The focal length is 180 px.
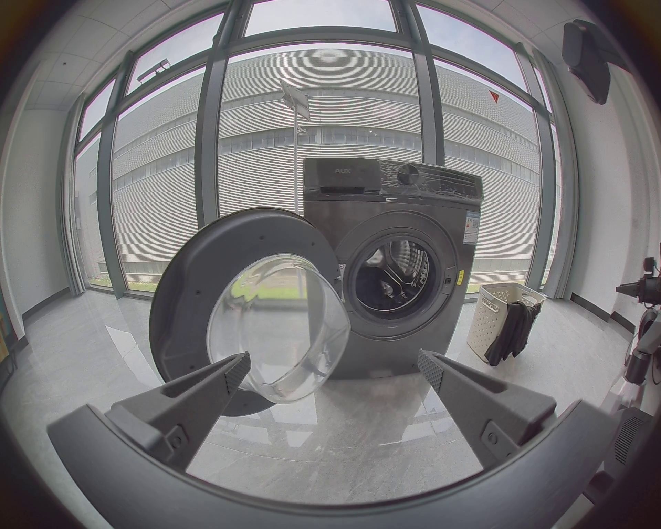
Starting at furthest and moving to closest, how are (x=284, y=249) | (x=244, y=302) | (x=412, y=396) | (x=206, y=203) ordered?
(x=206, y=203), (x=412, y=396), (x=284, y=249), (x=244, y=302)

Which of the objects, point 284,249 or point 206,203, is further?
point 206,203

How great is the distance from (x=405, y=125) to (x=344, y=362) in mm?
1385

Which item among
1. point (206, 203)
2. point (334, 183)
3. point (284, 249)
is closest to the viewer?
point (284, 249)

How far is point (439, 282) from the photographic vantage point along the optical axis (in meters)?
0.559

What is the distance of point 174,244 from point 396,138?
1753 mm

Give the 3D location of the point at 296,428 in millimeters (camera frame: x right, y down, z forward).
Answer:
(-116, 572, 483)

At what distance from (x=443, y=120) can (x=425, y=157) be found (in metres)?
0.333

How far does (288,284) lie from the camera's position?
32.6cm

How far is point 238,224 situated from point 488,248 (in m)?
1.741

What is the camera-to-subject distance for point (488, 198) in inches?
41.52

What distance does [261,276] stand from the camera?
0.283 m

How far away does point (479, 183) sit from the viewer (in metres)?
0.452

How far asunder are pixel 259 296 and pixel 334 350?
21.1cm

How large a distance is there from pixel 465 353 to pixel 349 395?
66.9 centimetres

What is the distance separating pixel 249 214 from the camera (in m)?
0.264

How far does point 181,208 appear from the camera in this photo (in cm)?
100.8

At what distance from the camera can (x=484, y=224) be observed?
3.688 ft

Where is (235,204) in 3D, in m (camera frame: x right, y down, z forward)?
(-0.631, -0.407, 1.087)

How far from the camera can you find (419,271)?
63.0 centimetres

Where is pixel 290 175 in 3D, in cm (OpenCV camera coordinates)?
(-24.6, -56.1, 104.0)

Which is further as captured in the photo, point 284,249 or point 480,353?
point 480,353

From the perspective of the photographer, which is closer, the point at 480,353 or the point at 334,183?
the point at 334,183
